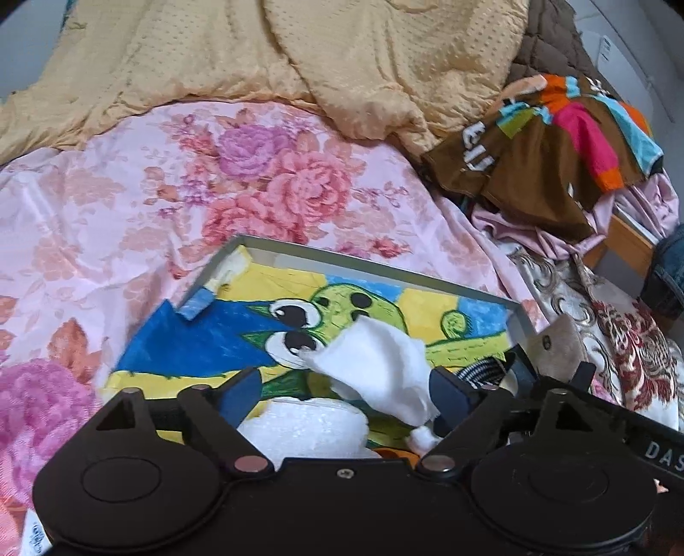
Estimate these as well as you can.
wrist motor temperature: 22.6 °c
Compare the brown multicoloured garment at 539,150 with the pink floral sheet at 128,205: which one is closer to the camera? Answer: The pink floral sheet, by the look of it.
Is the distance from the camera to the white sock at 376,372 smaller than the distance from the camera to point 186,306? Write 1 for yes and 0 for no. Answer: 1
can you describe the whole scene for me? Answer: a shallow box painted with a green cartoon creature on blue and yellow sits on a pink floral sheet, with some white cloth items inside. a yellow quilted cover is bunched up behind it, and a brown multicoloured garment and other fabrics are piled on the right. a black gripper reaches in from the bottom.
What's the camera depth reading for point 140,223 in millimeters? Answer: Its depth is about 326 mm.
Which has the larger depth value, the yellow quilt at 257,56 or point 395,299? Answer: The yellow quilt at 257,56, by depth.
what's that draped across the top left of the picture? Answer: it's a yellow quilted cover.
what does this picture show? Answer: a black gripper is in front of a shallow painted box with white cloth items in it, sitting on a pink floral sheet.
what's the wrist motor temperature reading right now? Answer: it's reading 22.6 °c.
